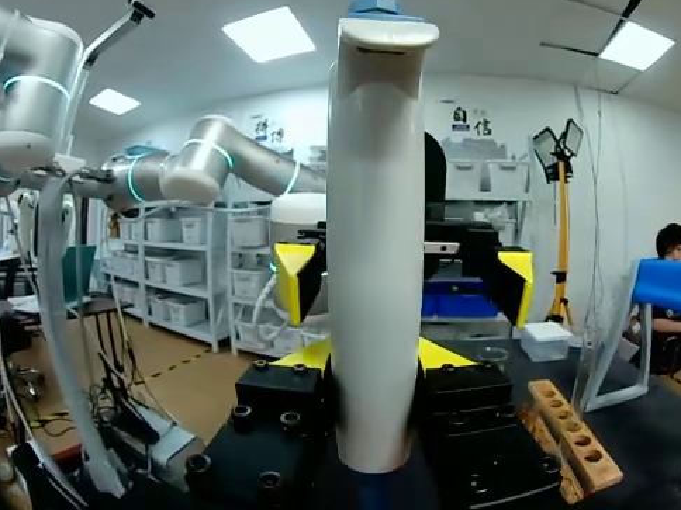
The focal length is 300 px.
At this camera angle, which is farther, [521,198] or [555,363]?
[521,198]

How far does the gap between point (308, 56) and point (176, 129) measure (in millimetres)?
2191

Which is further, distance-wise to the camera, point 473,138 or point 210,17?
point 473,138

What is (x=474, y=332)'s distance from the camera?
2.143m

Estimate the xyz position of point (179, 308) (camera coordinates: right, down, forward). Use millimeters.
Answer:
(-1635, 558, 2659)

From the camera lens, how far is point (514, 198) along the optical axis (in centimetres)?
172.9

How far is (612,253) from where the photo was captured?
1892 mm

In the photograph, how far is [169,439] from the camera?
78.7 cm

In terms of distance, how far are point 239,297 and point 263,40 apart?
210.5cm

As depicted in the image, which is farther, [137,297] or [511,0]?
[137,297]

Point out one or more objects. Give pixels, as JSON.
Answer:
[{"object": "pipette", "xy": [374, 184]}]

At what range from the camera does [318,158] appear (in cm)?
221.0

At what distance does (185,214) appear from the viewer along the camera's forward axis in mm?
3050

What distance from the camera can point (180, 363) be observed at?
6.946ft

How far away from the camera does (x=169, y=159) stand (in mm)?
539

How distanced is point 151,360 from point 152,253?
147.0 centimetres

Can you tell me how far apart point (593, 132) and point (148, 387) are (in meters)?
4.297

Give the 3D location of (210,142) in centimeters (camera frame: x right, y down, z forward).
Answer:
(-27.4, -22.3, 54.0)
